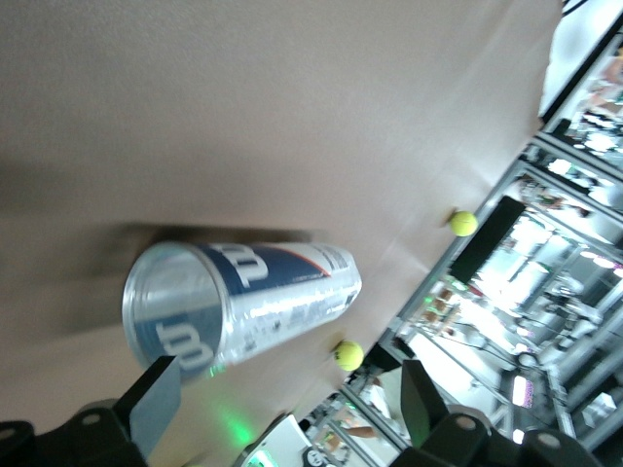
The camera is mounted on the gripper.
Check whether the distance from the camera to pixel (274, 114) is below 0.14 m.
No.

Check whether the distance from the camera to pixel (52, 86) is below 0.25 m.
Yes.

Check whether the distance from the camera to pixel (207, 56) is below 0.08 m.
No.

